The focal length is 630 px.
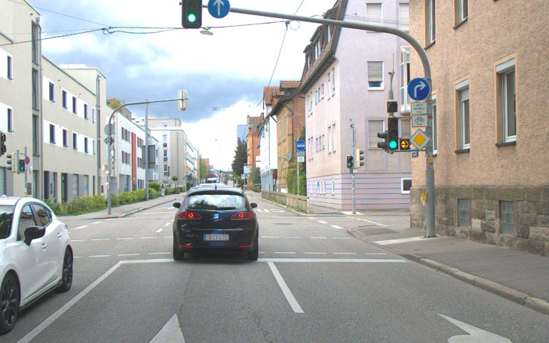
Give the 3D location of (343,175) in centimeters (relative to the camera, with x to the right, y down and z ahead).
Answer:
(350, 19, 3209)

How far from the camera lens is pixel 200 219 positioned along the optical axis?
11.9 m

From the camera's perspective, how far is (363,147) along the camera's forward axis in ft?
106

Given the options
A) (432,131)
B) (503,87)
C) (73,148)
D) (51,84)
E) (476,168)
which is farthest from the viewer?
(73,148)

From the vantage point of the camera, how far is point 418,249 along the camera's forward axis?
1467cm

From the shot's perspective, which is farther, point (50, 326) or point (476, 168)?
point (476, 168)

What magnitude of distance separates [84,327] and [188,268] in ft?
14.8

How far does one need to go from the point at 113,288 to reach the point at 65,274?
732 millimetres

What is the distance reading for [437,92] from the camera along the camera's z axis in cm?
1729

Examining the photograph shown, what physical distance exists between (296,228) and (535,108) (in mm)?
10352

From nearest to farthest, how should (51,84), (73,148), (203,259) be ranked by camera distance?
1. (203,259)
2. (51,84)
3. (73,148)

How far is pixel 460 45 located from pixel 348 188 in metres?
16.5

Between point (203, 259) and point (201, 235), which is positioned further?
point (203, 259)

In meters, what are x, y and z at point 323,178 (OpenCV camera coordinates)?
(2.91, 0.39, 37.93)

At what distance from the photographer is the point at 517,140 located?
12996 mm

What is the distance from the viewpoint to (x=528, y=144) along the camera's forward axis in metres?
12.6

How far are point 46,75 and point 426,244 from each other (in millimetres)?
34650

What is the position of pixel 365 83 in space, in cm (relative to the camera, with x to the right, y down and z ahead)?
(458, -422, 3224)

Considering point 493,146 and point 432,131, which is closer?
point 493,146

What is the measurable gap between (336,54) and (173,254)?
2052 cm

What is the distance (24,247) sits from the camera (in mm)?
7333

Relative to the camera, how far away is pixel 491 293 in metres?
9.11

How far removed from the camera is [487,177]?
1454 centimetres
